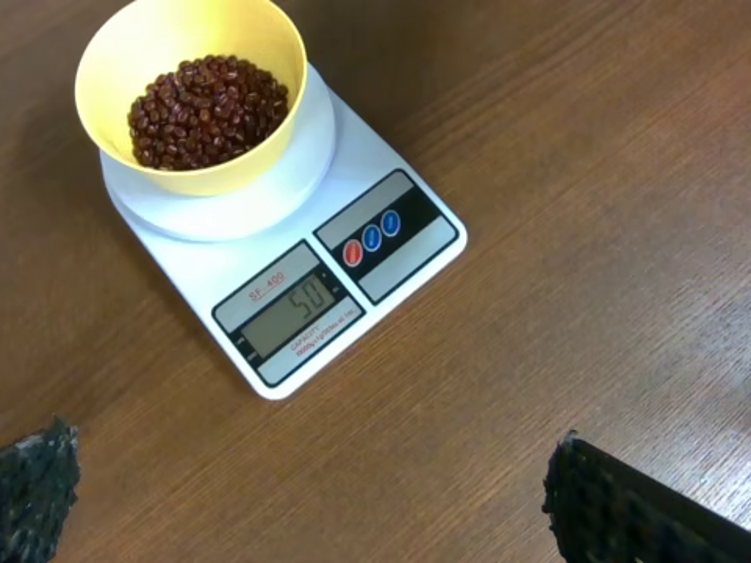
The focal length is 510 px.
**in the cam frame, jaws up or down toward the bowl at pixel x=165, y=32**
Up.

**Depth of the bowl from the viewer? In meters, please.**
Approximately 0.290 metres.

**0.4 metres forward along the gripper axis — would that still leave it short of the scale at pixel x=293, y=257? (yes/no)**
No.

**How much lateral travel brings the tool tip in line with the scale? In meters, please.**
0.015 metres to the left.

**Would lining up on the bowl mean heading right? (yes/no)**
No.

